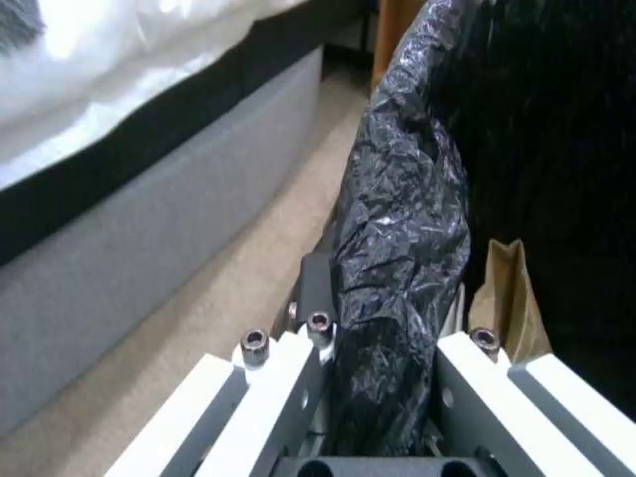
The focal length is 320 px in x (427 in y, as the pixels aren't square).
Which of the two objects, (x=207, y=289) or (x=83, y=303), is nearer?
(x=83, y=303)

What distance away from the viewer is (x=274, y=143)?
2.399 ft

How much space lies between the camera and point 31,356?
38.9cm

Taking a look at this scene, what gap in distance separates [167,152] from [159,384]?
0.254m

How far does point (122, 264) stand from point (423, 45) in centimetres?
45.9

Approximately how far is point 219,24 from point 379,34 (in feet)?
2.723

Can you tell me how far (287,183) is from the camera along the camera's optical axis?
823mm

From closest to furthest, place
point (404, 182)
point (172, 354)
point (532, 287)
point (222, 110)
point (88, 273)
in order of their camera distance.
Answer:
point (404, 182) → point (532, 287) → point (88, 273) → point (172, 354) → point (222, 110)

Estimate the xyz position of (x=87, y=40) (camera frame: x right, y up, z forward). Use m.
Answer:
(-0.202, 0.131, 0.278)

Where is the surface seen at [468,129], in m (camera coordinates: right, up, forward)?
(0.083, 0.047, 0.181)

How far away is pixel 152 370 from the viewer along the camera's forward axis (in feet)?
1.565

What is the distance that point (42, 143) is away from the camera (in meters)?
0.278

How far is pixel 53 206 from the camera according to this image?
0.342 meters

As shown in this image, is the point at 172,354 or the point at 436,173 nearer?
the point at 436,173

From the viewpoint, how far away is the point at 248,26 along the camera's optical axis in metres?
0.526

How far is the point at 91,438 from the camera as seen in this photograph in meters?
0.411

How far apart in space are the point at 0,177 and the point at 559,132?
0.407 m
